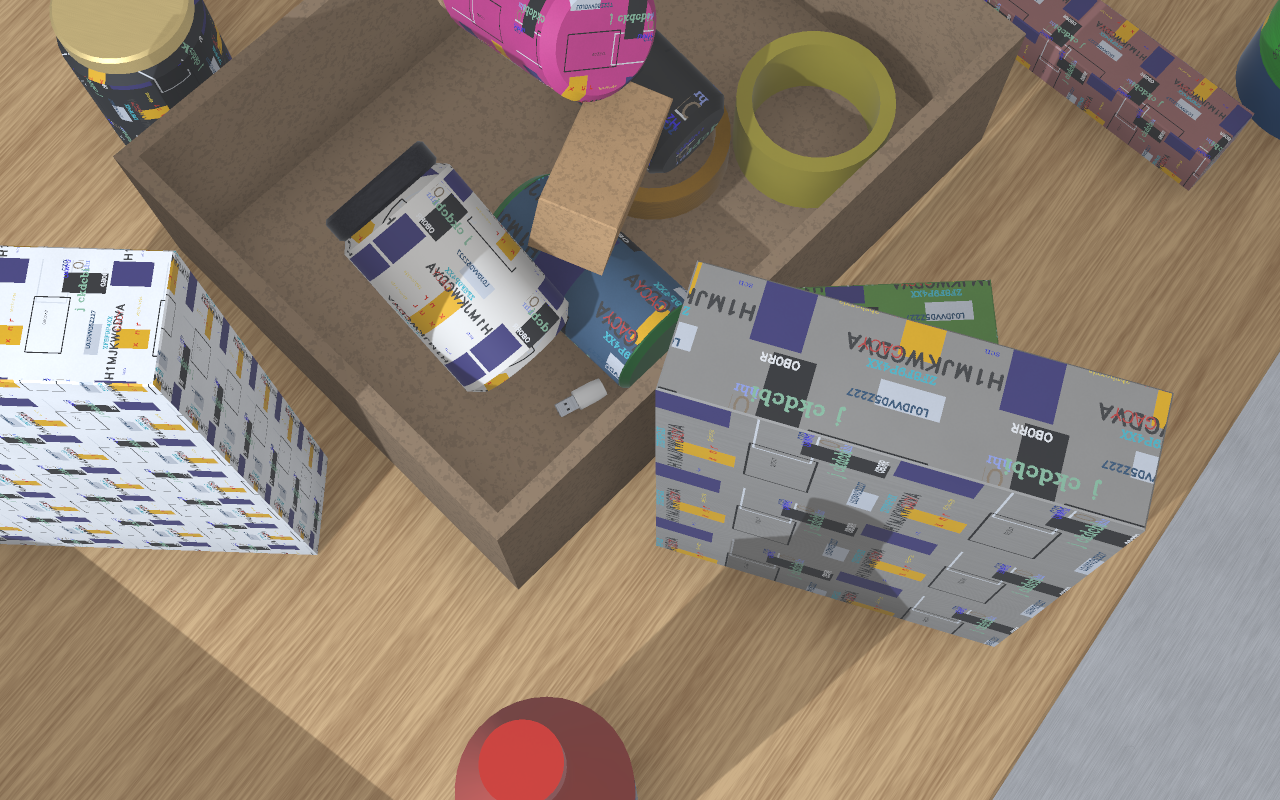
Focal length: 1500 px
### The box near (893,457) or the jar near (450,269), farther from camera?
jar

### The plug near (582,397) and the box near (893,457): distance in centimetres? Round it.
31

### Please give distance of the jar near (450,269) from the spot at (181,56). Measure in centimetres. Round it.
21

